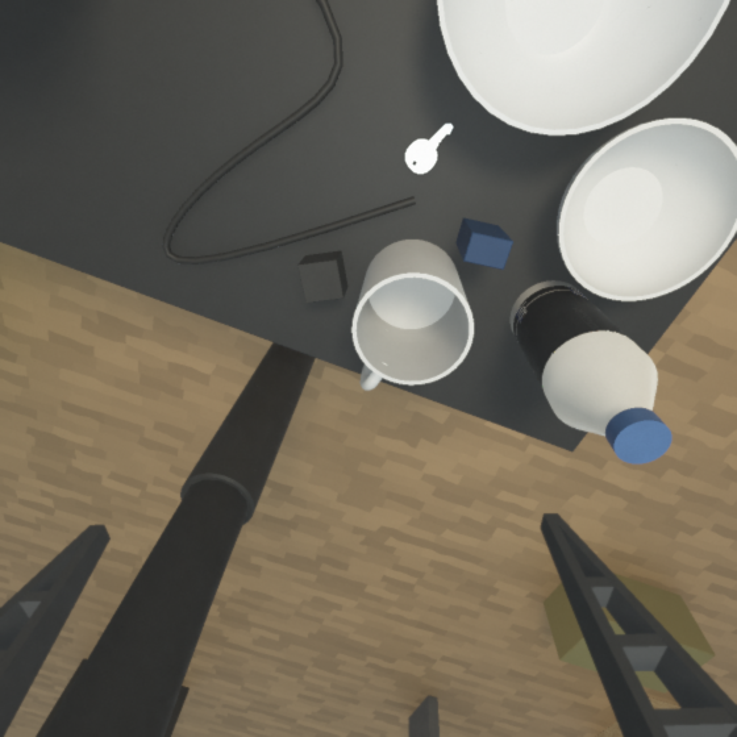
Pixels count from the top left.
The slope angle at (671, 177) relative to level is 40°.
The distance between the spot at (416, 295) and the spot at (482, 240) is 3.8 in.
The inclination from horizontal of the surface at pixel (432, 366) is 90°.
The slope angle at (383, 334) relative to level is 90°.
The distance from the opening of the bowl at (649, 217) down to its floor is 1.8 in.
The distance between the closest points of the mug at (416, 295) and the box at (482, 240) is 0.5 in.
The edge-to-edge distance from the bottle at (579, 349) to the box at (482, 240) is 2.0 in.
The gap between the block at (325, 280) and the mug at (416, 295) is 0.6 in.
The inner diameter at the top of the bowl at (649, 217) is 4.7 in.
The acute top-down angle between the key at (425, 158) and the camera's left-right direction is 44°.
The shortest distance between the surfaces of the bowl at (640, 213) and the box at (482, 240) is 1.4 in.
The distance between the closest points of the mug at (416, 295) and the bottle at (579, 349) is 2.1 in.
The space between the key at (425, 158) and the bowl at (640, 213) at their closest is 3.9 in.
